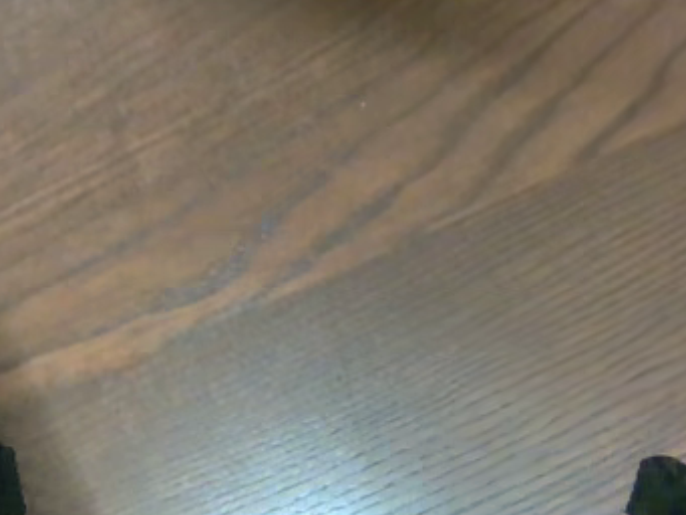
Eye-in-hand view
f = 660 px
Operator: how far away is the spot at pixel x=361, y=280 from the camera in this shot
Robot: 27.7 cm
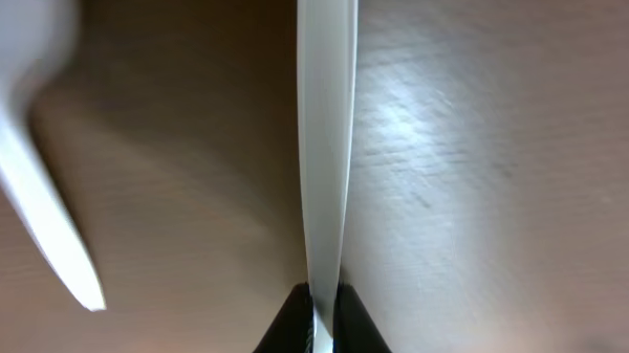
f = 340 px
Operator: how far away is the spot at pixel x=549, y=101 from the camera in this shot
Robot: 6.5 cm
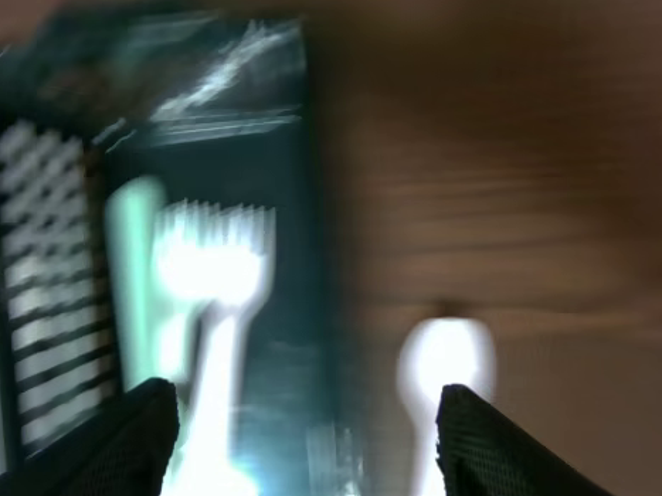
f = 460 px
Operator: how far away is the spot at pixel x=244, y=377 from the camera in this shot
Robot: 23.5 cm
